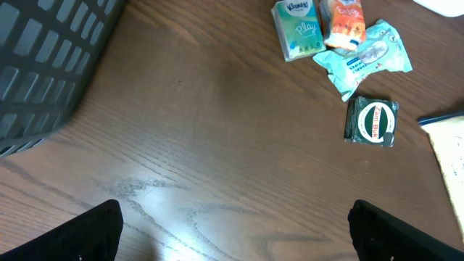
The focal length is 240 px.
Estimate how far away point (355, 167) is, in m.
0.347
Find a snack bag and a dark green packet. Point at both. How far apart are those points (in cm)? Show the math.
Snack bag: at (342, 14), depth ~ 28.8 cm
Dark green packet: at (371, 115), depth ~ 32.2 cm
Offset across the image ~ 13.4 cm
Depth offset = 32.2 - 28.8 = 3.4 cm
Straight-line distance = sqrt(offset across the image**2 + depth offset**2) = sqrt(13.4**2 + 3.4**2) = 13.8 cm
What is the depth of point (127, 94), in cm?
30.5
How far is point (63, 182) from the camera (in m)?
0.299
